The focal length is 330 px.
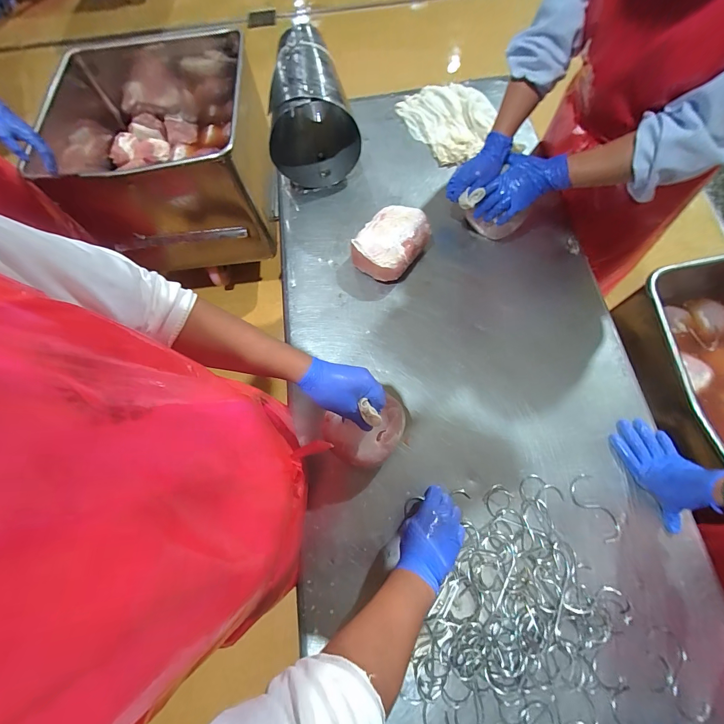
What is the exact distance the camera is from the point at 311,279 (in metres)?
0.778

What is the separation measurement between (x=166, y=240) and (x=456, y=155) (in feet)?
3.449

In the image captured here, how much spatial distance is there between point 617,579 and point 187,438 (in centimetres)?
70.5

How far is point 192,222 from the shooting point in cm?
141.0

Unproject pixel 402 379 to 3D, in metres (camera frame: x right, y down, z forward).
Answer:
(0.083, 0.036, 0.685)

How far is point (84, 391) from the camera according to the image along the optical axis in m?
0.198

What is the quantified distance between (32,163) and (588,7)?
4.412ft

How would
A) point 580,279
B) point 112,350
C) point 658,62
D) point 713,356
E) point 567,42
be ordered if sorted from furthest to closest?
point 713,356 → point 580,279 → point 567,42 → point 658,62 → point 112,350

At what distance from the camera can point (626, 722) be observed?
1.628ft

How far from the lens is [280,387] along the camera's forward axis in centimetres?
92.3

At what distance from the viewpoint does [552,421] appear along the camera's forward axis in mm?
634

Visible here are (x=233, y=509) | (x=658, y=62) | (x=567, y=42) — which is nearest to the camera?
(x=233, y=509)

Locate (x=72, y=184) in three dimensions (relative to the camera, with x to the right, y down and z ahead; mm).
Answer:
(-988, -607, 1135)

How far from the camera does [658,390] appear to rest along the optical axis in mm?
815

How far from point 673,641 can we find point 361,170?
110.5 cm

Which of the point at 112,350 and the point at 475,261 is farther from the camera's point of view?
the point at 475,261

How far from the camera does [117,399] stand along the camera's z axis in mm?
218

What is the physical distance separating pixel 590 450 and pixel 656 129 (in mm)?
542

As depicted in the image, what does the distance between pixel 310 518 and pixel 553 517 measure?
0.434 metres

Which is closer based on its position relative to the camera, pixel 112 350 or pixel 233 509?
pixel 112 350

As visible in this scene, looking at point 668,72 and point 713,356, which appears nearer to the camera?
point 668,72

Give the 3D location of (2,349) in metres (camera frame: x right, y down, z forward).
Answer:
(-0.182, -0.007, 0.168)

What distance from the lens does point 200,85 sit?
72.36 inches
